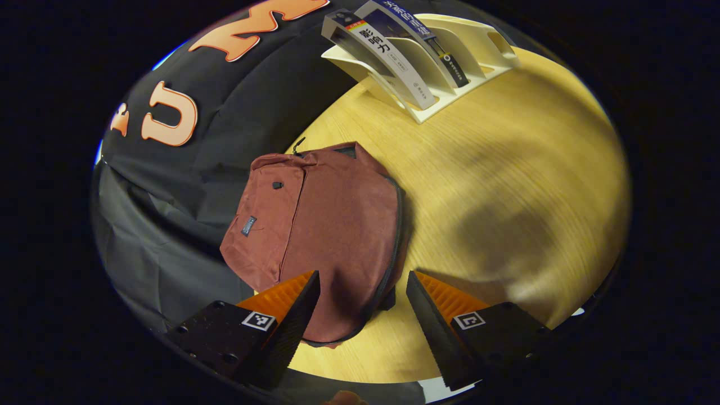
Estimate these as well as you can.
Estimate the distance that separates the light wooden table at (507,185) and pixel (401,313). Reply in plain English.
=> Around 7.4 in.
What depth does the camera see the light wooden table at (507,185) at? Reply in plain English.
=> Its depth is about 5.5 in.
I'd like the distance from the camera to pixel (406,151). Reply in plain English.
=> Close to 9.5 in.
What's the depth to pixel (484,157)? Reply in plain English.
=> The depth is 6.5 in.
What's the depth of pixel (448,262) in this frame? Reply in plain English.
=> I'd say 6.0 in.
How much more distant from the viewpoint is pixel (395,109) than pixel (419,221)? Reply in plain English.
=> About 4.2 in further away.
